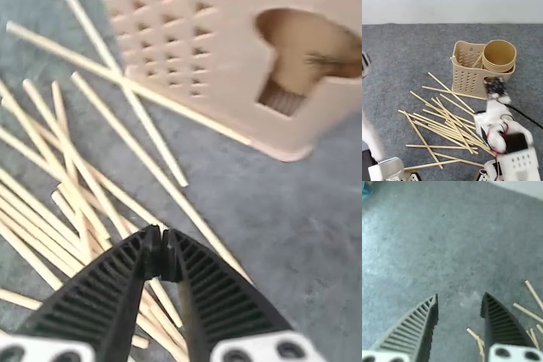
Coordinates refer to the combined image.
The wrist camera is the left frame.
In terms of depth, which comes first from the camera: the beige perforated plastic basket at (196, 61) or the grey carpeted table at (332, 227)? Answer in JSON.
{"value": "beige perforated plastic basket"}
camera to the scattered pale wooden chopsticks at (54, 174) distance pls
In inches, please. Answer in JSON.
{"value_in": 9.2}
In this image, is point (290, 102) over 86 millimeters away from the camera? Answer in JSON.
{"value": true}
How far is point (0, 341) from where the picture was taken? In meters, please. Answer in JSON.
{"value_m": 0.073}
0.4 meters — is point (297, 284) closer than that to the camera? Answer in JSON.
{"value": true}
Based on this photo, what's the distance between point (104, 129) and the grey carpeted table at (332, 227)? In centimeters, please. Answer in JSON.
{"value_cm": 17.2}
